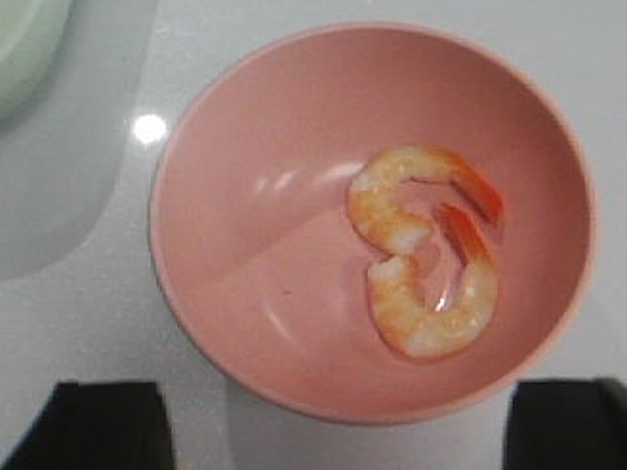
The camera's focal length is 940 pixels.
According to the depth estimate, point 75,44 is 0.384m from the camera.
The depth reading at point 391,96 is 0.327m.
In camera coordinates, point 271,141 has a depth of 0.328m.
